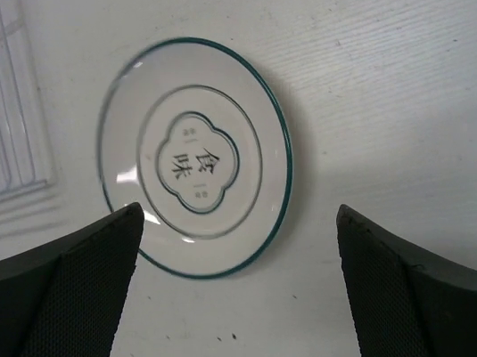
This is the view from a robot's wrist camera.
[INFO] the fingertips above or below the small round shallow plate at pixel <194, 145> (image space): Below
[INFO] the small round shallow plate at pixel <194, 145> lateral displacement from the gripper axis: Left 1.8 inches
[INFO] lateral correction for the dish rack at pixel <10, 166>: Left
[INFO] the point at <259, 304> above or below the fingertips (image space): Below
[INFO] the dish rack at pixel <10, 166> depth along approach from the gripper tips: 7.8 inches
